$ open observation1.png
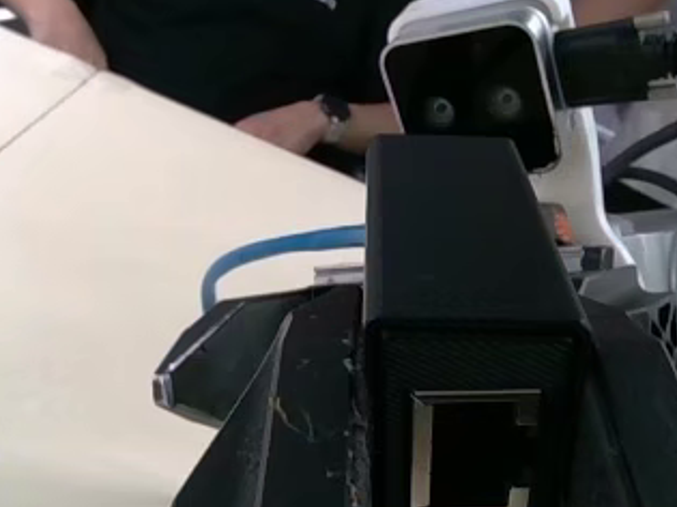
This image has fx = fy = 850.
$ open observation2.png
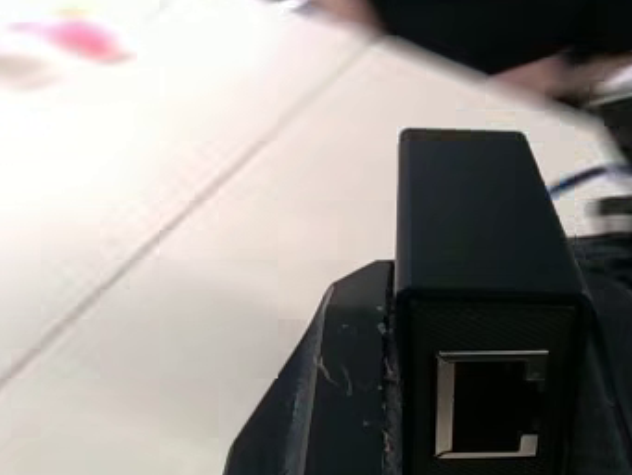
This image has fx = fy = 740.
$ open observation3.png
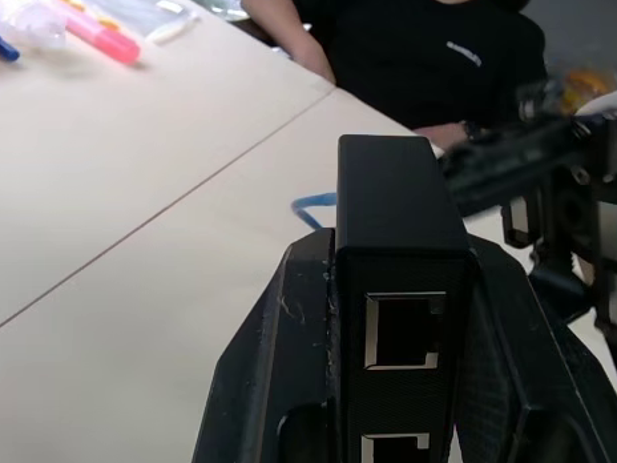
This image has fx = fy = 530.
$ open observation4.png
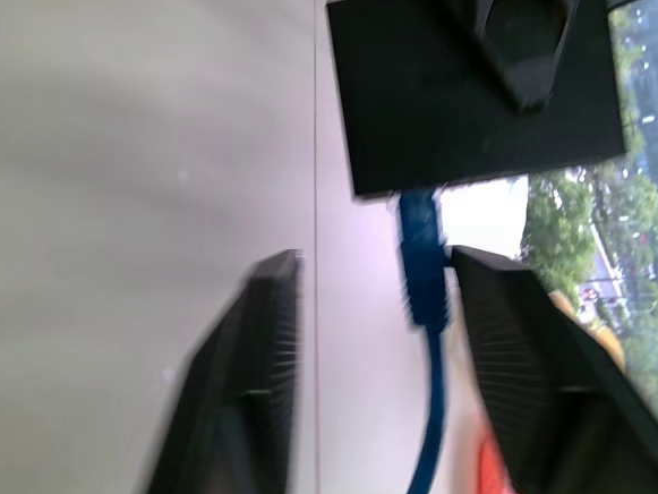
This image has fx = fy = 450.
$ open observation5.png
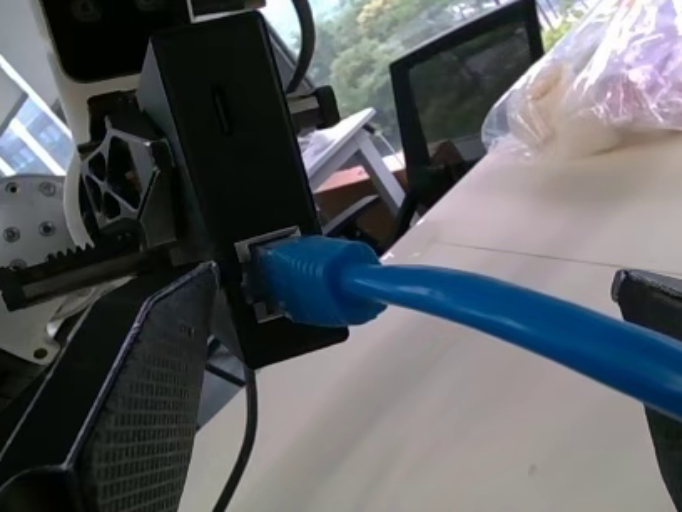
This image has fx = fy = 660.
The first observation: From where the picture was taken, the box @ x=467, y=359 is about 3.0 inches away.
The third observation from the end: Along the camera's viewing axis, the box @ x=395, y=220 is 3.2 inches out.
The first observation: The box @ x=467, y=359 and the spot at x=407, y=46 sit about 6.4 inches from each other.
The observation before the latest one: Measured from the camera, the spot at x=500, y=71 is 3.8 inches away.
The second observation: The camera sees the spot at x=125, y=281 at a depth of 14.5 inches.
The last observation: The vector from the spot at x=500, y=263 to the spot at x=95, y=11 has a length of 14.7 inches.
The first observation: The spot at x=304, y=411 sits 2.7 inches from the camera.
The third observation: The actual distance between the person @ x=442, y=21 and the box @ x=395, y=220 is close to 41.5 inches.
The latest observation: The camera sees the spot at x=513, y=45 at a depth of 43.9 inches.
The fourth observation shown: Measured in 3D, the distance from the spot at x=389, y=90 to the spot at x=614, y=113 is 1.9 inches.
